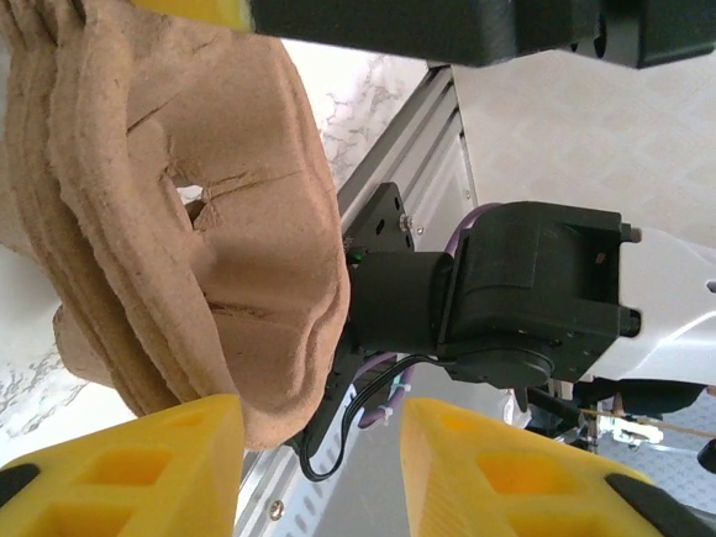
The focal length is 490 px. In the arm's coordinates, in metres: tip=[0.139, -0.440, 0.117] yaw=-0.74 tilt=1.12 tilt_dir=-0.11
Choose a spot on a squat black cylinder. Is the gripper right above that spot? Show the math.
Squat black cylinder: pixel (399, 289)
Where the gripper would land: (36, 369)
Gap right in the image ≈ 0.172 m
Gap up in the image ≈ 0.027 m
Image right, in the arm's axes = (cos(yaw), sin(yaw)) = (cos(-0.74), sin(-0.74)) = (0.738, -0.674)
Image up, in the arm's axes = (-sin(yaw), cos(yaw)) = (0.674, 0.738)
Move = gap right × image right + gap up × image up = 0.172 × (0.738, -0.674) + 0.027 × (0.674, 0.738) = (0.145, -0.096) m
Target = tip + move = (0.139, -0.440) + (0.145, -0.096) = (0.284, -0.536) m
Length of the move = √(0.145² + (-0.096)²) = 0.174 m
Lined up (within 0.02 m)? 0.174 ≥ 0.02, so no
